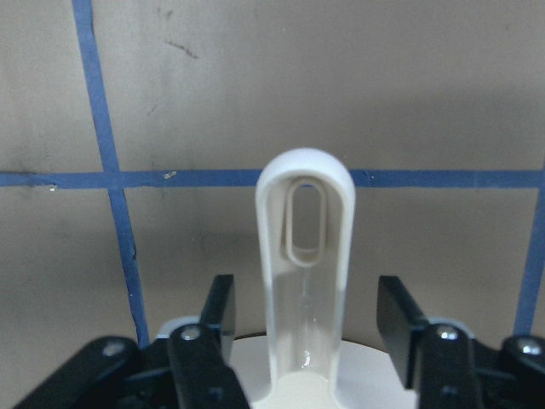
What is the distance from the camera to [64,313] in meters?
0.26

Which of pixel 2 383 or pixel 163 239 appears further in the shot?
pixel 2 383

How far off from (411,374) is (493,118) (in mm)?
140

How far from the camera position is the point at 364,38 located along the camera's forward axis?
19.2 cm

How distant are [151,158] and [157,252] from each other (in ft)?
0.19

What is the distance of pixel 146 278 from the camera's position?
0.801 feet

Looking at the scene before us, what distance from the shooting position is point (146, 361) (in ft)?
0.33

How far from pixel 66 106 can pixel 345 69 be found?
0.15 meters

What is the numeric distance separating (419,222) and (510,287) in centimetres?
6.3

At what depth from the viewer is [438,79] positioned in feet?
0.63

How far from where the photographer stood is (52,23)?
209 millimetres

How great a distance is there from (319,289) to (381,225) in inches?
2.53

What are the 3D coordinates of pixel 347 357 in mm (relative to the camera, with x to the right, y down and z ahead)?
(41, 89, 227)

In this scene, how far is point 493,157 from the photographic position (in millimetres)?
199

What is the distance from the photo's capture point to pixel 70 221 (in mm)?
240

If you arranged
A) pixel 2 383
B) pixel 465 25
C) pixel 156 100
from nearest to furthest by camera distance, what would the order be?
pixel 465 25, pixel 156 100, pixel 2 383

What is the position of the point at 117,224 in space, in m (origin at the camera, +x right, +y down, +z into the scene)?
(-0.095, 0.013, 0.237)

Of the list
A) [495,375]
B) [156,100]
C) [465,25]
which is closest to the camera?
[495,375]

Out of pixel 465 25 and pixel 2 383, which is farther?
pixel 2 383

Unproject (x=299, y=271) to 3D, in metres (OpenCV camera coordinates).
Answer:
(0.010, 0.029, 0.167)

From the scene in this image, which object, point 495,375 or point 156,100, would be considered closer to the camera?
point 495,375

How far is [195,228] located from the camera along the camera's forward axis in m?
0.23

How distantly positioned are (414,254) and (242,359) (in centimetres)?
11.5
